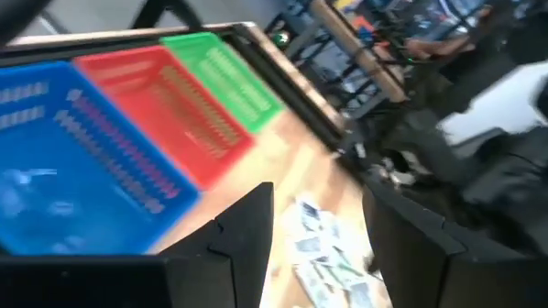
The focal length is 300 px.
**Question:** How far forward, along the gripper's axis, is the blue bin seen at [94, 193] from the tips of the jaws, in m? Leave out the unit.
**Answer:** 0.116

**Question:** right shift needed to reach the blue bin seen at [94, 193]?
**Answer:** No.

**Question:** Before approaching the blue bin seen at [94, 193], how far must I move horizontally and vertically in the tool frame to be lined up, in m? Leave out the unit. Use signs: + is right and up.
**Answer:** (-0.173, -0.064)

